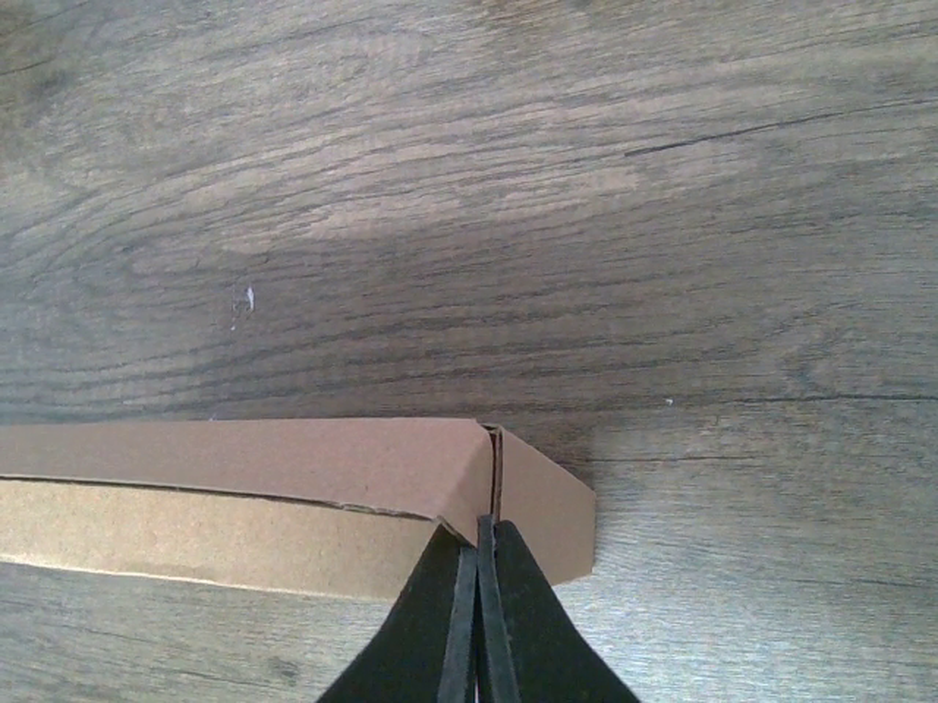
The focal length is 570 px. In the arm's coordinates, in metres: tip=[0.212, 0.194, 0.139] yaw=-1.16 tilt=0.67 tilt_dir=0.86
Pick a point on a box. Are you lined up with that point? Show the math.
Box: pixel (298, 506)
Spot straight below the gripper: (545, 517)
Offset right in the picture ≈ -0.030 m
Offset up in the picture ≈ 0.008 m
Picture right, in the arm's axes = (cos(yaw), sin(yaw)) = (cos(-1.16), sin(-1.16)) = (0.399, -0.917)
Picture up, in the arm's axes = (-sin(yaw), cos(yaw)) = (0.917, 0.399)
Move = offset right × picture right + offset up × picture up = -0.030 × (0.399, -0.917) + 0.008 × (0.917, 0.399) = (-0.005, 0.031) m
Goal = tip + move = (0.212, 0.194) + (-0.005, 0.031) = (0.207, 0.225) m
Distance to move = √((-0.005)² + 0.031²) = 0.031 m
Lined up (within 0.02 m)? 0.031 ≥ 0.02, so no
